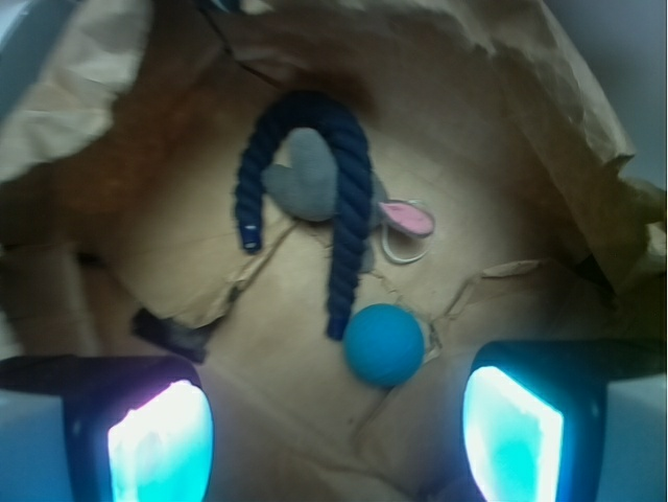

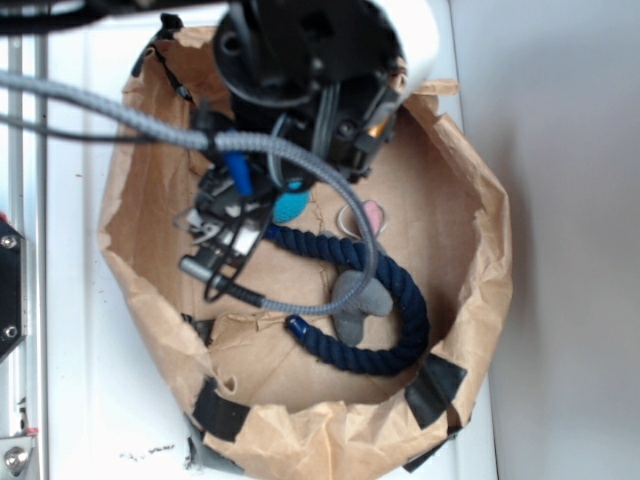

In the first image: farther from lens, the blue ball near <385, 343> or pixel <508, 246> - Pixel <508, 246>.
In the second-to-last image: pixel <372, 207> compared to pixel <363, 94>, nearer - Pixel <372, 207>.
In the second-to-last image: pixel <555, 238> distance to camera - 182 millimetres.
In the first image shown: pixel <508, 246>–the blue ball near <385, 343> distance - 93 millimetres.
